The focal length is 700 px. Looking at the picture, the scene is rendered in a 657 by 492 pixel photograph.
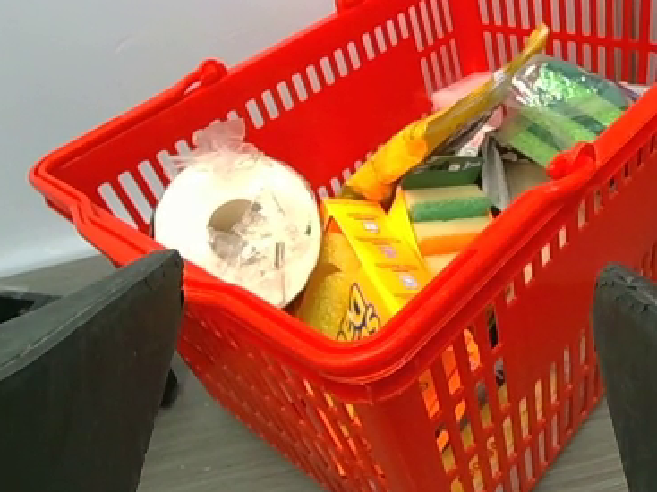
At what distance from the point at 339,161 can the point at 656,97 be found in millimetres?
308

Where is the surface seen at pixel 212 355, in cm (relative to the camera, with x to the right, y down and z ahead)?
(-6.7, 6.3, 42.3)

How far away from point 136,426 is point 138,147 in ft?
1.242

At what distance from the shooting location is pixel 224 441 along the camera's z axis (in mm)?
552

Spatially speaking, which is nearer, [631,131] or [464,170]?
[631,131]

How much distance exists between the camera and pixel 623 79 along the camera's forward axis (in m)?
0.574

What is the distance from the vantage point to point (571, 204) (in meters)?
0.296

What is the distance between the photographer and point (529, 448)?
40.1 cm

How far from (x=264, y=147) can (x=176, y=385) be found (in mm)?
214

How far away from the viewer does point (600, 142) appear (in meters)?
0.319

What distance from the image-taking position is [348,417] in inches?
12.23

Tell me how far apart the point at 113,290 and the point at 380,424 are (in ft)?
0.587

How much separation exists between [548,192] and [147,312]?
197 mm

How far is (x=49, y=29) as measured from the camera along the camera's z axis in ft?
2.358

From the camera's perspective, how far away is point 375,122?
0.620 m

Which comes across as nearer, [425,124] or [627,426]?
[627,426]

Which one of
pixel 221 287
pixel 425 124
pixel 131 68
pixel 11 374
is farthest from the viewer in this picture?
pixel 131 68

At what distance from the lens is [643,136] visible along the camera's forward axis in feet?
1.080

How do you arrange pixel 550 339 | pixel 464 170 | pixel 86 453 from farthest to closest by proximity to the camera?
pixel 464 170
pixel 550 339
pixel 86 453

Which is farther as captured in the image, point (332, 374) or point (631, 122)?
point (631, 122)

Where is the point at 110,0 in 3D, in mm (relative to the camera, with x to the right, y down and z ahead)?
(-218, -246, 703)

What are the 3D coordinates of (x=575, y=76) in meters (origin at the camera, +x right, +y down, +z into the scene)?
(0.155, -0.107, 0.422)

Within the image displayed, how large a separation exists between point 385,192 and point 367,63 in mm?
199
